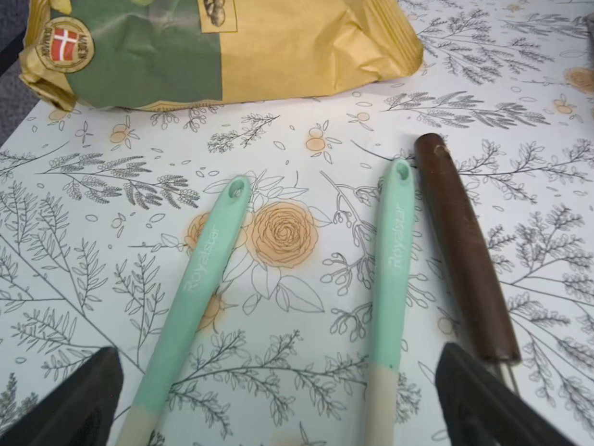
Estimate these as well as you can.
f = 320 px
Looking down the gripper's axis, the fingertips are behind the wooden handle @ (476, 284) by 4.6 cm.
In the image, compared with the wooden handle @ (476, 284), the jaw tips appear lower.
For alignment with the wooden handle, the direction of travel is right.
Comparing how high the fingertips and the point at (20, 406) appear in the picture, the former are higher.
